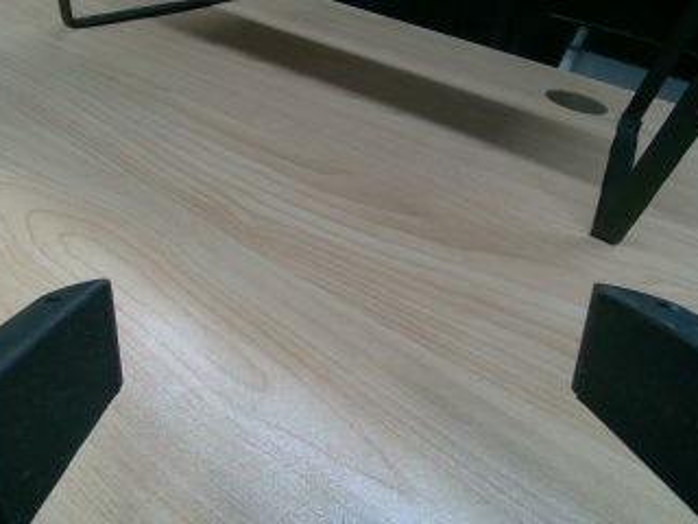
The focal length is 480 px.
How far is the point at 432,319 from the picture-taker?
0.581ft

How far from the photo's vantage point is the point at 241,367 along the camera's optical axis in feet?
0.468

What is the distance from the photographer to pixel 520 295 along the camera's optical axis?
7.84 inches

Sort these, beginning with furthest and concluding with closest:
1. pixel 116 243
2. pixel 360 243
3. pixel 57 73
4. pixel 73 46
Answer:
1. pixel 73 46
2. pixel 57 73
3. pixel 360 243
4. pixel 116 243

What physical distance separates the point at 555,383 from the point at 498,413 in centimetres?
2.8

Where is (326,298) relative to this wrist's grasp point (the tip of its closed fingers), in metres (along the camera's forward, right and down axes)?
(0.061, -0.006, 0.007)

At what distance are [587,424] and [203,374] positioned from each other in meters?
0.121

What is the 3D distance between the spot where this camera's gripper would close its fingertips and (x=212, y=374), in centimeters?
5.4

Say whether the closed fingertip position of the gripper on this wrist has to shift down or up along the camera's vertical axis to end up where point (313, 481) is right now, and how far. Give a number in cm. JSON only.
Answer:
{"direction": "down", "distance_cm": 5.0}

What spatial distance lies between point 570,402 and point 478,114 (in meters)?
0.235

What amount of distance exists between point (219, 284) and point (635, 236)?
0.212m

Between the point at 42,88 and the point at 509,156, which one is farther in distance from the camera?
the point at 509,156

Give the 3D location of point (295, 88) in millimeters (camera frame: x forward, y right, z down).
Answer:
(316, -36, -116)

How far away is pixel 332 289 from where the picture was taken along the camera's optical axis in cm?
17.8

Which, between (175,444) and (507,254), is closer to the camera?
(175,444)

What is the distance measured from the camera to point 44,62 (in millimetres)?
273

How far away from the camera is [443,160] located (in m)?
0.277

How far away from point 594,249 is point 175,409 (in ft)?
0.664

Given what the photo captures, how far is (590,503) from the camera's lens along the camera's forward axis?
0.448 feet

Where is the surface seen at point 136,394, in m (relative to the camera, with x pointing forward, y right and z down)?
(0.128, -0.060, 0.037)

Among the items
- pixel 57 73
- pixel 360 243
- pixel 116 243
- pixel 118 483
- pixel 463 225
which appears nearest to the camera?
pixel 118 483

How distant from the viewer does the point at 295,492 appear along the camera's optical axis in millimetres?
119

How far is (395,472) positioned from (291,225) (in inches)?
4.29

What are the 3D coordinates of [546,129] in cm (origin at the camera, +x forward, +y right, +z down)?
(34.6, 13.7, -9.3)

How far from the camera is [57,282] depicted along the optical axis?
0.151 metres

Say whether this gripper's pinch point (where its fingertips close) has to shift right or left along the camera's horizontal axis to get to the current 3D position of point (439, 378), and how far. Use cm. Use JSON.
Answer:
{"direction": "right", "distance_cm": 3.1}

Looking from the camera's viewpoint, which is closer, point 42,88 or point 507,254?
point 507,254
